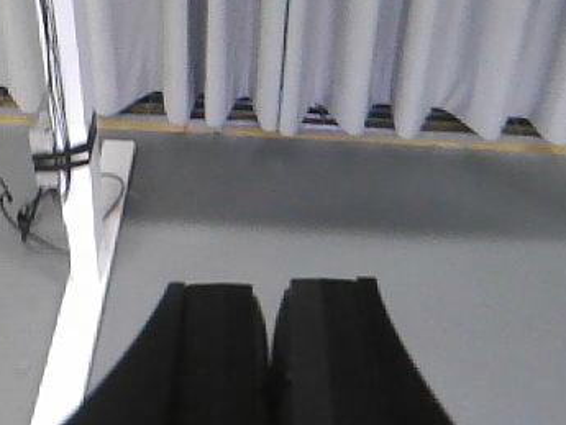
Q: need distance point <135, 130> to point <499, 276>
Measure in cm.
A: Approx. 76.3 cm.
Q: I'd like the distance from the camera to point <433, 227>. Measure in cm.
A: Approx. 147.8 cm.
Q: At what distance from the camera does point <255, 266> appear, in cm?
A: Approx. 137.4 cm.
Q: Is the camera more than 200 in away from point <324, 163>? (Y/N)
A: N.
